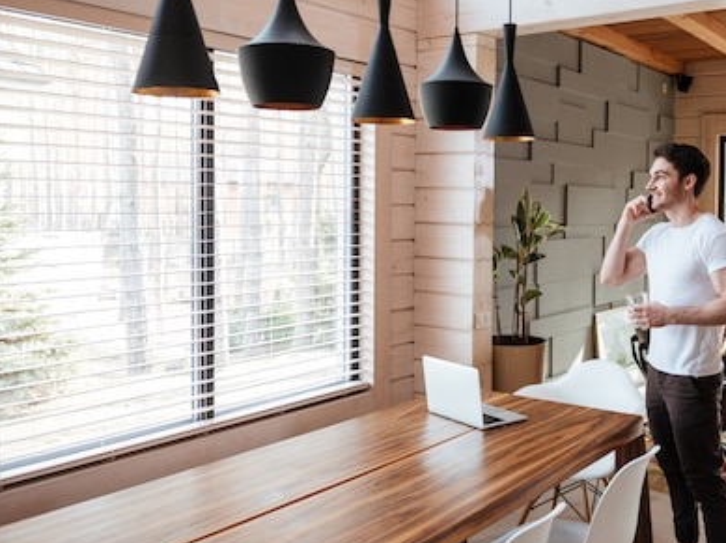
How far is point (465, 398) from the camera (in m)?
2.797
